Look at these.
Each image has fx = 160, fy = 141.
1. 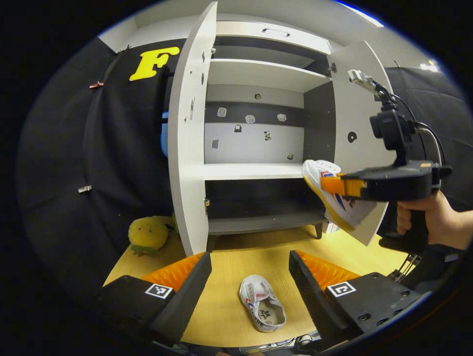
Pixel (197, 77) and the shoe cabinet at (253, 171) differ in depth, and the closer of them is pixel (197, 77).
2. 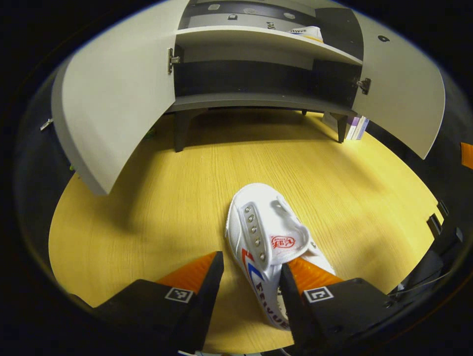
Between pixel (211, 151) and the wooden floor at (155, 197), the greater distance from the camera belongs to pixel (211, 151).
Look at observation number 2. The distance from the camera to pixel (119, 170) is 9.8cm.
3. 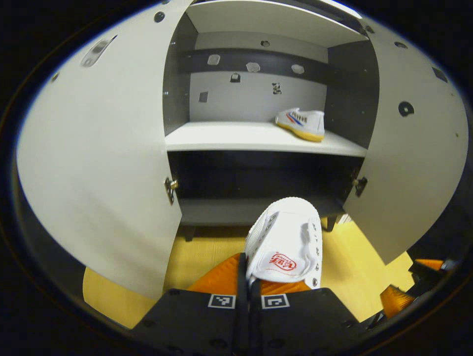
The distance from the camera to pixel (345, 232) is 42.2cm.
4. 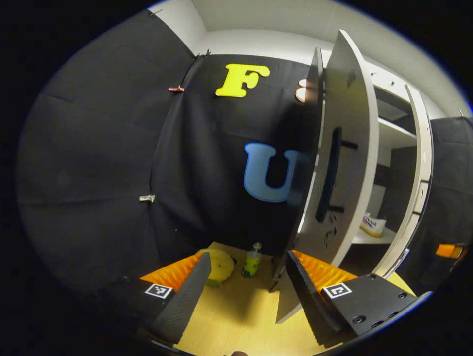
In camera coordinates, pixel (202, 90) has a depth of 78.7cm.
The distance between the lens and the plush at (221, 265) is 50.0cm.
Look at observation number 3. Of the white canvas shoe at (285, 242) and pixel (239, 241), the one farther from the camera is pixel (239, 241).
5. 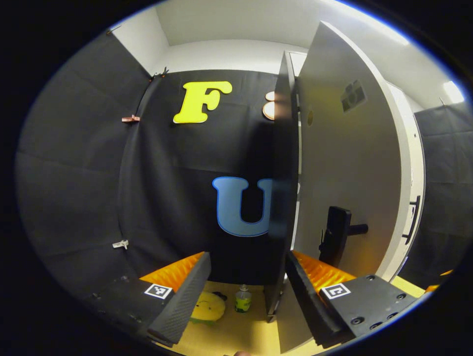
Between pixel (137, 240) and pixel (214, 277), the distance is 45.1cm.
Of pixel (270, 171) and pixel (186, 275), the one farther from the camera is pixel (270, 171).
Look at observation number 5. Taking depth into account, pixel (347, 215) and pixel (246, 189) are 58.6cm apart.
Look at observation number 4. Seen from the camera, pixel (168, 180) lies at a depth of 81.3cm.
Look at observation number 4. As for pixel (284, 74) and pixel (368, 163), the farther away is pixel (284, 74).
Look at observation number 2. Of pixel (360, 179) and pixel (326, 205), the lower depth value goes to pixel (326, 205).
